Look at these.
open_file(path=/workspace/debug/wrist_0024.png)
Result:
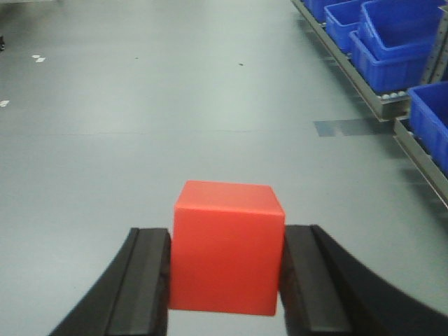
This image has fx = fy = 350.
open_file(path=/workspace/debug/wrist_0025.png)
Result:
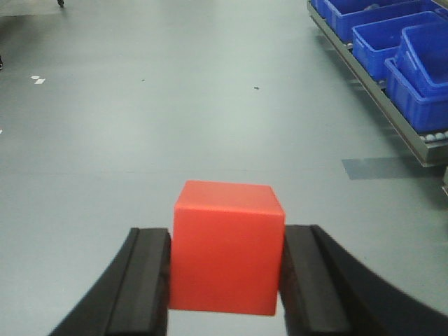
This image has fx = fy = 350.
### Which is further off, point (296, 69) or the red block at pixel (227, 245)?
Point (296, 69)

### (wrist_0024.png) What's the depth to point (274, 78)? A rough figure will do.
225 centimeters

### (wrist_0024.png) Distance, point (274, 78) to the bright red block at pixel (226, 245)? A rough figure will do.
222 centimeters

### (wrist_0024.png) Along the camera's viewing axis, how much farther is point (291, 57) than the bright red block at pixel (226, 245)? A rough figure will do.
232 centimeters

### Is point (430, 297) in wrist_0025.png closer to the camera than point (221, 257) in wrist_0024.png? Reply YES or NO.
NO

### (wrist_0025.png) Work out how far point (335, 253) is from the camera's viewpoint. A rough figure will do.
10 centimeters

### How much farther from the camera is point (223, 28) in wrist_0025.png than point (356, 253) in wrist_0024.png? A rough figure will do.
193 centimeters

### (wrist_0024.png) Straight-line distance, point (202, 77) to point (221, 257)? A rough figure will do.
222 centimeters

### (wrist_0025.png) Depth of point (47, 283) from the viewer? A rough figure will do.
117 centimeters

